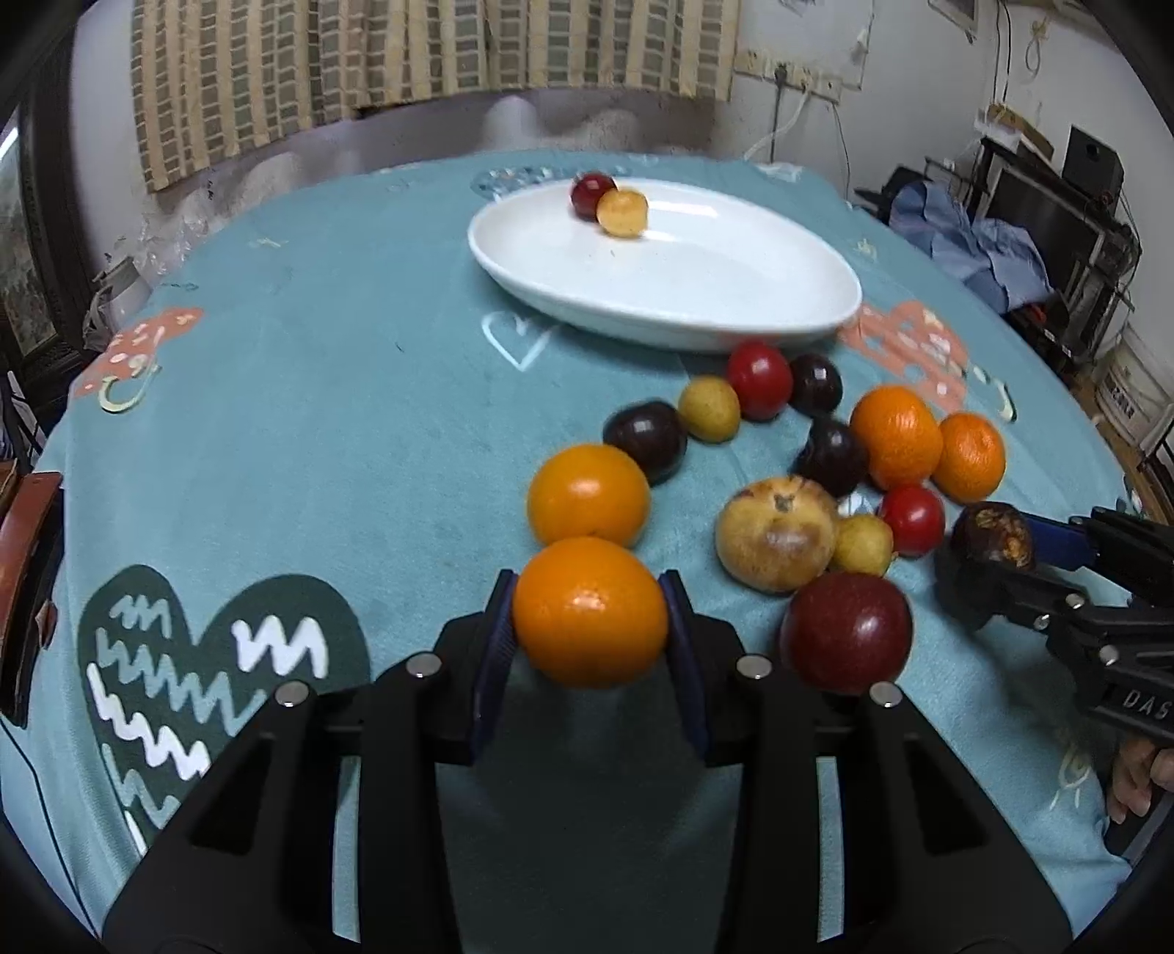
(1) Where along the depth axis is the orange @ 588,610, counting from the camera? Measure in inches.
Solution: About 3.7 inches
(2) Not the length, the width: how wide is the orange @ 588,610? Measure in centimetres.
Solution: About 3.6 centimetres
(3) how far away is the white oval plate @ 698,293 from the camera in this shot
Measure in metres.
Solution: About 0.258 metres
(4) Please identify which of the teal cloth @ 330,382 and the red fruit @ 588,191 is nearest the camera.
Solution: The teal cloth
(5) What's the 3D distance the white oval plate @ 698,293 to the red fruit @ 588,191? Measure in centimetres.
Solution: About 13.2 centimetres
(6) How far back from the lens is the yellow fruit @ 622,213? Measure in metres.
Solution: About 0.291 metres
